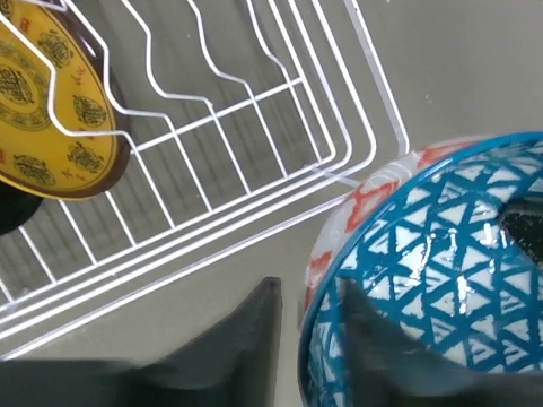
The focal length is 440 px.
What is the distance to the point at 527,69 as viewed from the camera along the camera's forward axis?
1.259 feet

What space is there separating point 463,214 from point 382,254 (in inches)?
1.34

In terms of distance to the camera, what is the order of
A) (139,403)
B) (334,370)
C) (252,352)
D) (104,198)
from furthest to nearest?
(104,198) → (334,370) → (252,352) → (139,403)

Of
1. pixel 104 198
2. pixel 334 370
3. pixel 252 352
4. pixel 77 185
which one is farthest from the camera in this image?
pixel 104 198

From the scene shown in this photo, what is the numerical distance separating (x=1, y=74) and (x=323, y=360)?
0.235 m

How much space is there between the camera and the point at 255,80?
0.348 metres

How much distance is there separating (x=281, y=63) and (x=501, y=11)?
203 millimetres

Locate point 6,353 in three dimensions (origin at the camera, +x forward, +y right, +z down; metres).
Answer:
(0.336, -0.198, 0.112)

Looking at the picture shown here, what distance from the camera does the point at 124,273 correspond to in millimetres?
344

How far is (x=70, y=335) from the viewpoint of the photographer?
34.1 cm

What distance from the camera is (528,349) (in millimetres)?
168

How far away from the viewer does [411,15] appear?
1.195 ft

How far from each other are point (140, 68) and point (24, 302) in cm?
19.2

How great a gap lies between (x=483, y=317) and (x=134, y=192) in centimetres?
25.9

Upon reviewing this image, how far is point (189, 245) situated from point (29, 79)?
0.152 m

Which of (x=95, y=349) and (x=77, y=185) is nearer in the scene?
(x=77, y=185)

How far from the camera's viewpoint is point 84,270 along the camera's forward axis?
0.338 m

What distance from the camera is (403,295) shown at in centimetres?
17.0

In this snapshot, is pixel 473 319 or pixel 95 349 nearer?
pixel 473 319

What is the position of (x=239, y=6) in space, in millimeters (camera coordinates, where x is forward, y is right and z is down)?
(343, -23, -148)

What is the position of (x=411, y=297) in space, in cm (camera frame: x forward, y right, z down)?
(17.1, 5.6, 3.8)

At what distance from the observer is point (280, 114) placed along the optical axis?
35.3cm

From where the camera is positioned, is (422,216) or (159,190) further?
(159,190)
